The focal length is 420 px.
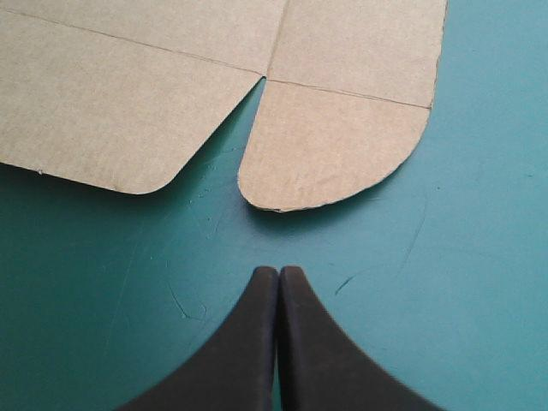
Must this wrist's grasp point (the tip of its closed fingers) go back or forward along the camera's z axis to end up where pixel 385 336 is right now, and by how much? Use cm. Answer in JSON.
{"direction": "forward", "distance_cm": 6.3}

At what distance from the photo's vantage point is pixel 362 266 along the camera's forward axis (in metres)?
0.199

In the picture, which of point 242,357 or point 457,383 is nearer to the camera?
point 242,357

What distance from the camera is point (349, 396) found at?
6.3cm

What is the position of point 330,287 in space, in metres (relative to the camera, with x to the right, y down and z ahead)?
(0.027, 0.047, 0.196)

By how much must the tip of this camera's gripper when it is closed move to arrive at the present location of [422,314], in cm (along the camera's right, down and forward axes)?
(6.5, 2.5, 6.6)

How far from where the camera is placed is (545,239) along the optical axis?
19.6 cm

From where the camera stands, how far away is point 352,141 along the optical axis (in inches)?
8.49

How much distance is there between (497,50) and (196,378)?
213mm

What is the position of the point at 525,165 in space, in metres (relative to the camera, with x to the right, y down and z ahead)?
(0.120, -0.009, 0.203)

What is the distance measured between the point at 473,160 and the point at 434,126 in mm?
25

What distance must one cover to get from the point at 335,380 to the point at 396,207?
149 millimetres

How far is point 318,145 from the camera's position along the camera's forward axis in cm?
21.7

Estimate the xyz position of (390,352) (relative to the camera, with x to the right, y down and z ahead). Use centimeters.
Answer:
(5.0, 7.1, 18.1)

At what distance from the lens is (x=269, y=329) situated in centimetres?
8.7

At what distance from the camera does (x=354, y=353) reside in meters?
0.078

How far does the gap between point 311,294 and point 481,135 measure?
5.91 inches

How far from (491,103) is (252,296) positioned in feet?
0.559

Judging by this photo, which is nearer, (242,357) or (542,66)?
(242,357)

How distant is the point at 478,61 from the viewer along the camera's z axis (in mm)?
212

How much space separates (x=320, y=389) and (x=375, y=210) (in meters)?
0.147

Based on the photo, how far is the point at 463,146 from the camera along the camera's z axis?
8.18 inches

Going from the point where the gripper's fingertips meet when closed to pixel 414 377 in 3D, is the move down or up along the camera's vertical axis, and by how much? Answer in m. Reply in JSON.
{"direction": "down", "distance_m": 0.046}

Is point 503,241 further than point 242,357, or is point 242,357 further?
point 503,241

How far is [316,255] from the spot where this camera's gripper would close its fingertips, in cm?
8.1
